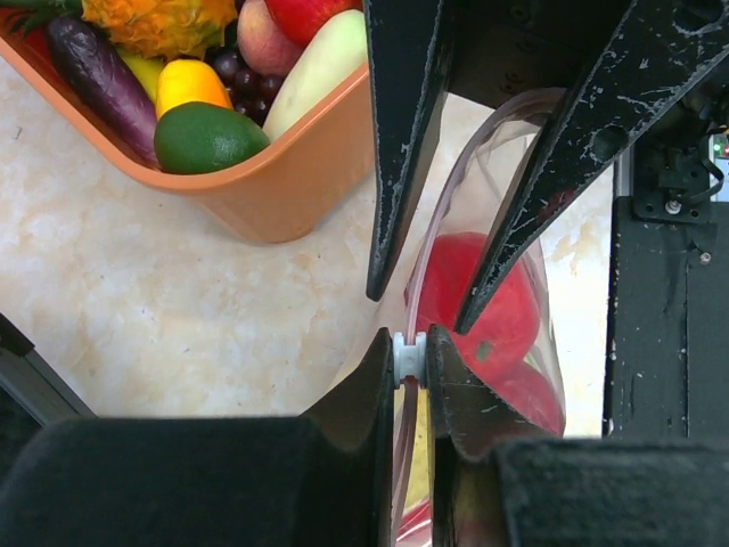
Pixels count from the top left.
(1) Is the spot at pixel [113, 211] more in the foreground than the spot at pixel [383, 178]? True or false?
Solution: False.
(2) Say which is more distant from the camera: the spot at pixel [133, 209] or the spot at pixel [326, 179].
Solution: The spot at pixel [133, 209], it's more distant.
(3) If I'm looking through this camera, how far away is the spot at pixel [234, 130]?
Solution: Close to 33 centimeters.
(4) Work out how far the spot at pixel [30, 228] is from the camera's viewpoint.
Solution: About 50 centimeters from the camera.
